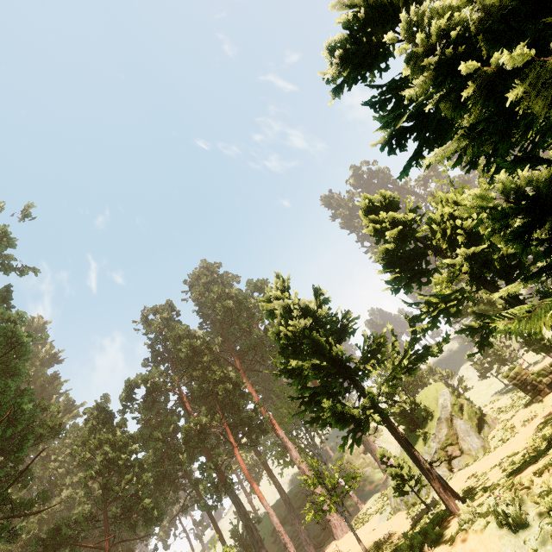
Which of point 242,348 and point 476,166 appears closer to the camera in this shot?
point 476,166

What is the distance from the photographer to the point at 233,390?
3153cm

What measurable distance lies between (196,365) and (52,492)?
2974 centimetres

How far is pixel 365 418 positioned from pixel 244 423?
24.5 meters

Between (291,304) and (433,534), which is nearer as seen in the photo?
(433,534)

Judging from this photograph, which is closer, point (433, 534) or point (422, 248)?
point (433, 534)

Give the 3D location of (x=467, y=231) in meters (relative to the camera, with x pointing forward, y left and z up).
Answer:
(7.18, -4.99, 1.15)

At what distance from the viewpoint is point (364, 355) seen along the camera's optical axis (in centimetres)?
1220

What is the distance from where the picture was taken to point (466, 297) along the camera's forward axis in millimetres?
8484

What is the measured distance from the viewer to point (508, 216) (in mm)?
1700

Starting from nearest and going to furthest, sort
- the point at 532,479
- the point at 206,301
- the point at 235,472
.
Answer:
the point at 532,479 < the point at 206,301 < the point at 235,472

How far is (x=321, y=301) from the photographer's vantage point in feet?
42.8

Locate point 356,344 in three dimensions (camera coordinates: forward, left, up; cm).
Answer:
(1384, -404, -344)

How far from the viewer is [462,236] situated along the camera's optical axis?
23.4ft

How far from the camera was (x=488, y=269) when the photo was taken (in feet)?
23.6

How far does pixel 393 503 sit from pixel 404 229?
22.3 m

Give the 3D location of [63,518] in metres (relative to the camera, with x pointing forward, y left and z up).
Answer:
(21.98, 16.93, -19.34)

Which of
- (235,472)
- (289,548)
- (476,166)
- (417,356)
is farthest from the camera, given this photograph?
(235,472)

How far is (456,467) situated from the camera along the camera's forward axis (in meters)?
18.2

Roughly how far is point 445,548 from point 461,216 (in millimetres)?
8226

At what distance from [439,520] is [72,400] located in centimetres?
6607

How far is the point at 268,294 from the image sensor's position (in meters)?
14.2

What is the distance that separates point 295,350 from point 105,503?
77.3 feet
